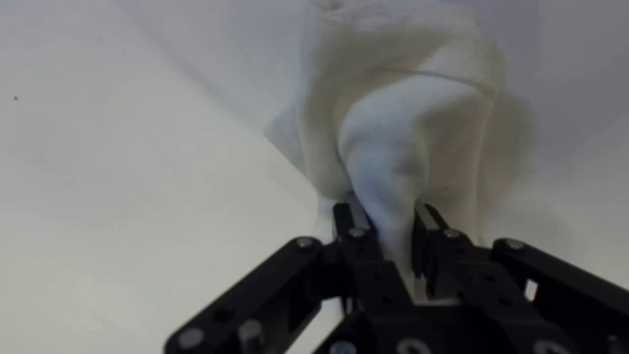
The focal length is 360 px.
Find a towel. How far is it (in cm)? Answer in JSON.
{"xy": [376, 131], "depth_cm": 14.8}
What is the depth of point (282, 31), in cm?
17.3
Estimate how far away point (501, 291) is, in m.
0.093
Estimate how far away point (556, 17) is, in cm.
15.2
